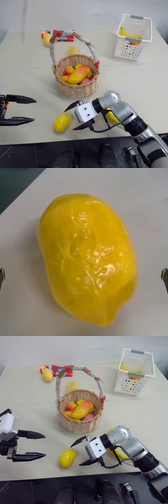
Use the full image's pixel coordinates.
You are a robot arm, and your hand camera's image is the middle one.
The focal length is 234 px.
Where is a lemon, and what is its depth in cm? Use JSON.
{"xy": [88, 259], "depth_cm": 11.3}
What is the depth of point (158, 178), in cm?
27.8
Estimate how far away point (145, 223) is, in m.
0.224
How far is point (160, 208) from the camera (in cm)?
24.5
